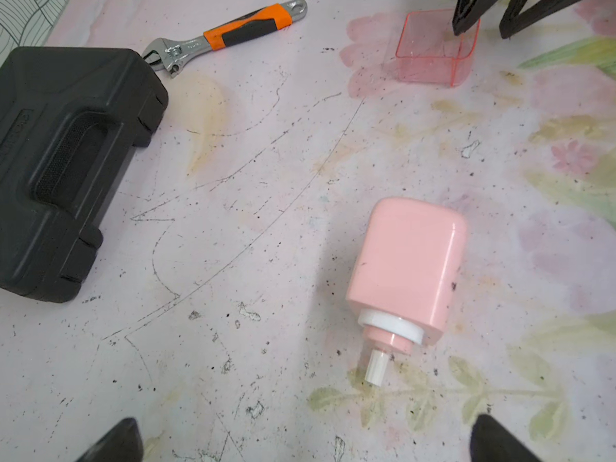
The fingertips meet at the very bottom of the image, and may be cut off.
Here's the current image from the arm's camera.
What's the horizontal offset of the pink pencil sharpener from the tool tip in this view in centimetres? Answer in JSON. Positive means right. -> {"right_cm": 5.1}
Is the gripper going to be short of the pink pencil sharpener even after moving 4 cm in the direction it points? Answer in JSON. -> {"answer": true}
